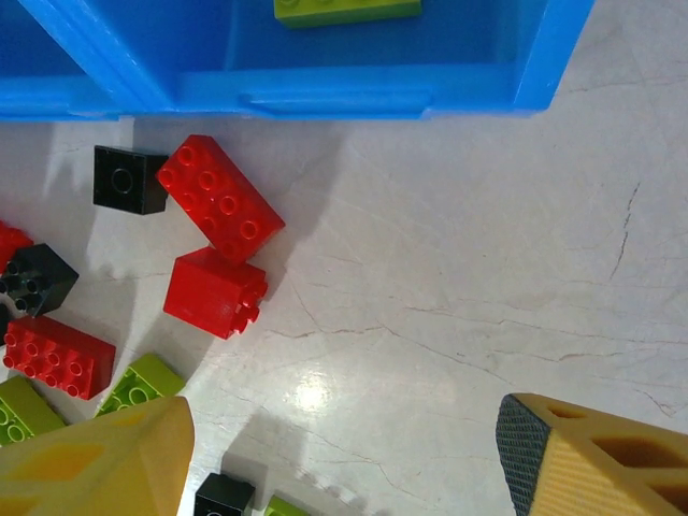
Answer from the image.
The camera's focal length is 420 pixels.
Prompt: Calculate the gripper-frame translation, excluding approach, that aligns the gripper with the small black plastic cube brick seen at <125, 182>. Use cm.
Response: 11.5 cm to the left / 1.1 cm up

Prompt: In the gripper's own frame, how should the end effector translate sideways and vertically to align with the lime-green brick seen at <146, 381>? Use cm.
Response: 11.4 cm to the left / 9.9 cm down

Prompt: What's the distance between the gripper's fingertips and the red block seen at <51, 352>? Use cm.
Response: 24.3 cm

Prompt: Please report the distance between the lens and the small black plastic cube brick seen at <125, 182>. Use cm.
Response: 22.1 cm

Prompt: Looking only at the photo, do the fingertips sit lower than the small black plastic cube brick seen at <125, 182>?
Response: yes

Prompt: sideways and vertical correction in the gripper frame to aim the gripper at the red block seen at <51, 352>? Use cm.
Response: 17.9 cm to the left / 9.2 cm down

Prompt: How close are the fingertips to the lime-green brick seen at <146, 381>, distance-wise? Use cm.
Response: 19.3 cm

